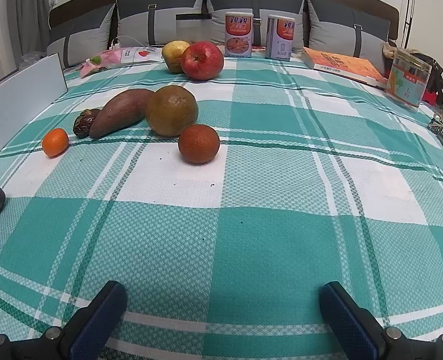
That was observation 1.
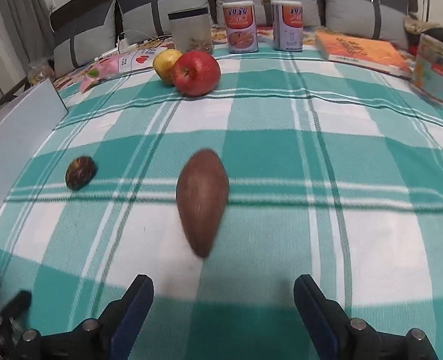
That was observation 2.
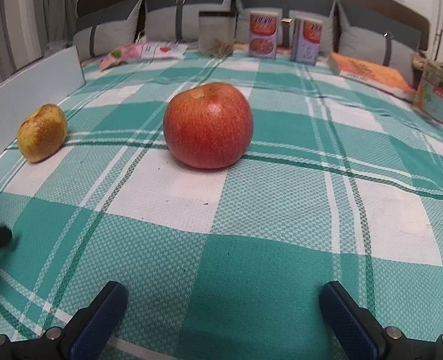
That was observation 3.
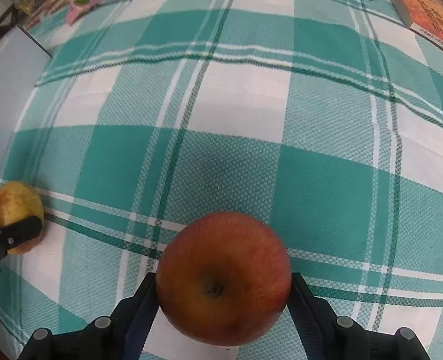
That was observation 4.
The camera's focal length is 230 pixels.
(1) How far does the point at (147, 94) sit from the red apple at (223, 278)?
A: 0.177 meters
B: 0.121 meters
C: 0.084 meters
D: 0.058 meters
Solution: A
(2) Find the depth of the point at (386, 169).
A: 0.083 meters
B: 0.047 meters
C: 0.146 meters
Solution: C
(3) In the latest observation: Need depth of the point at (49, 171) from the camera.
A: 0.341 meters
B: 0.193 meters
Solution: B
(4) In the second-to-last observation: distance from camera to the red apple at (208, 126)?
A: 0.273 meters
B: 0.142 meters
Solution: B
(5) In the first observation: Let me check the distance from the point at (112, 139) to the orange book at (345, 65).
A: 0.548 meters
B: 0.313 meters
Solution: A
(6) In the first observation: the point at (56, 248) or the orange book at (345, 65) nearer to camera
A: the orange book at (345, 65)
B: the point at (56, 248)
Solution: B
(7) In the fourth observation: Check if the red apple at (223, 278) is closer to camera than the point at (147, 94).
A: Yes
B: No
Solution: A
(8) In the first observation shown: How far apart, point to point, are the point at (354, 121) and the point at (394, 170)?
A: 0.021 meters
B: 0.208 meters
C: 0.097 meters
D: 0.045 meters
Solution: C
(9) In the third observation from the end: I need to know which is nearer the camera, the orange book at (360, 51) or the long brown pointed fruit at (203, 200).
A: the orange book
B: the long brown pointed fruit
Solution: B
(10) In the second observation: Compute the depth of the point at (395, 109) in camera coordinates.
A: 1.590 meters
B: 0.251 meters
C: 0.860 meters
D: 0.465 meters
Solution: B
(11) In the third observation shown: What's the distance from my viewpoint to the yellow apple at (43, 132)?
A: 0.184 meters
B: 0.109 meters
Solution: A
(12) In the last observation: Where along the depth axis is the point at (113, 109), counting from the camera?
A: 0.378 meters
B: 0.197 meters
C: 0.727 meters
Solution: B
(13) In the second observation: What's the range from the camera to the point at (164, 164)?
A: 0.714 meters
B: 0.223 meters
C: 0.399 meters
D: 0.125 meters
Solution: B
